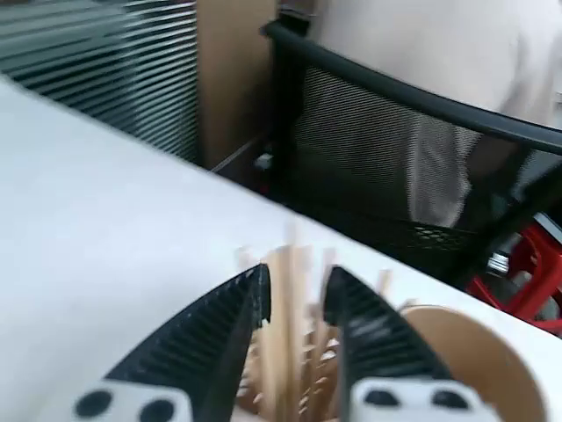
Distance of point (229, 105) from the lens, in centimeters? ~133.0 centimeters
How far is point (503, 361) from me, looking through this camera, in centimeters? ~19.3 centimeters
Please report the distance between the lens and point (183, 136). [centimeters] ~132.3 centimeters
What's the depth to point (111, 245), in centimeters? ~42.2 centimeters
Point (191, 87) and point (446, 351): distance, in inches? ~47.9 inches
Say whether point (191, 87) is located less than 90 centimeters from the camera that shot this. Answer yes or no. no
